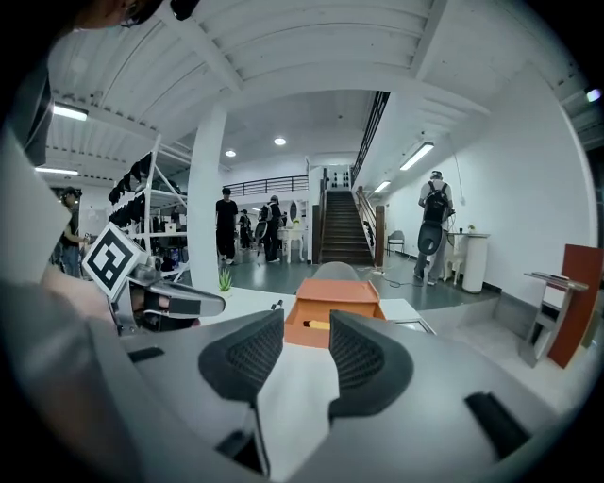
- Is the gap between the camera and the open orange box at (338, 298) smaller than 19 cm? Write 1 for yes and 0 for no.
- 0
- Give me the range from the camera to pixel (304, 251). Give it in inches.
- Its depth is about 139 in.
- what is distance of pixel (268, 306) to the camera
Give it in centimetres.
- Roughly 48 cm from the viewpoint.
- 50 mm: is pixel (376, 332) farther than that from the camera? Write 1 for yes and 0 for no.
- 1
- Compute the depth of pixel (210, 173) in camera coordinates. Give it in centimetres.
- It's 141 cm away.
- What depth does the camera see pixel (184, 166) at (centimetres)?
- Roughly 136 cm.
